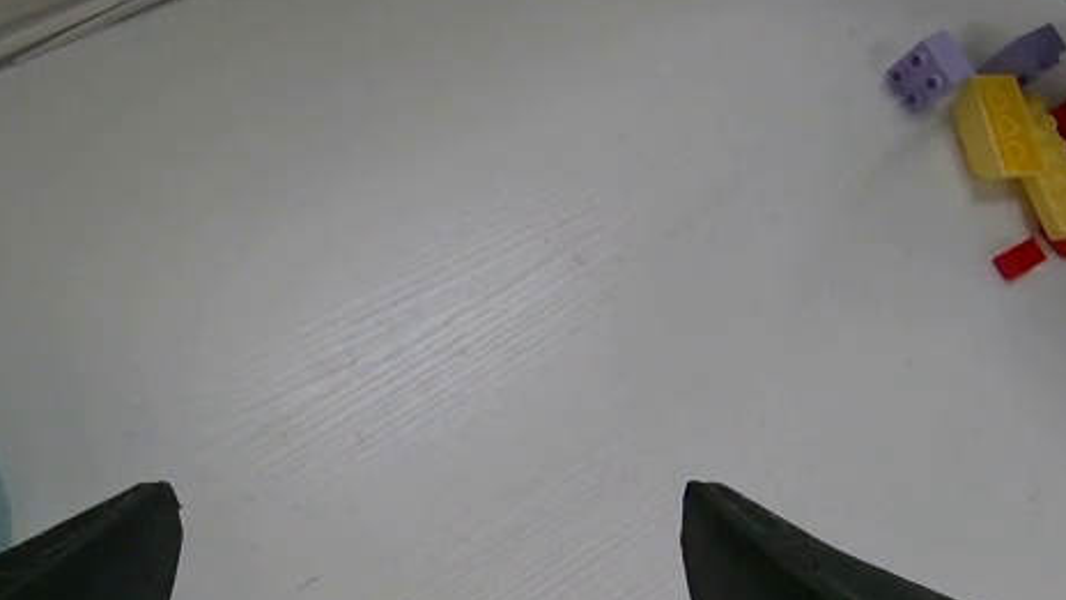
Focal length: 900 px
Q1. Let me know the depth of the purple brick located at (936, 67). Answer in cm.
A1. Somewhere near 49.8 cm.

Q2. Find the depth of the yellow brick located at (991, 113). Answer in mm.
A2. 508 mm from the camera.

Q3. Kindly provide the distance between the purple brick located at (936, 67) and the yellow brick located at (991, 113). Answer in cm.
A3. They're about 4.4 cm apart.

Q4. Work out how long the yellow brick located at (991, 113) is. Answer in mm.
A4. It's 61 mm long.

